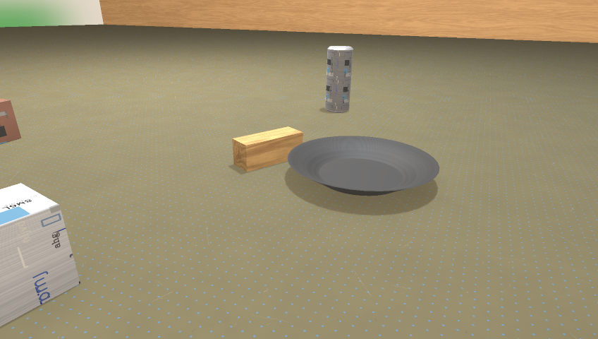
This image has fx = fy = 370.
<question>What's the distance to the can @ [338, 78] from the camera position in cm? No need to be exact.</question>
<answer>77 centimetres</answer>
<question>How far away does the block @ [265, 147] sit from the point where this was shot in cm? No need to be exact.</question>
<answer>51 centimetres</answer>
<question>Is the point at [344, 92] nearer the camera than the plate @ [363, 164], or is it the reverse?</question>
<answer>the plate @ [363, 164]</answer>
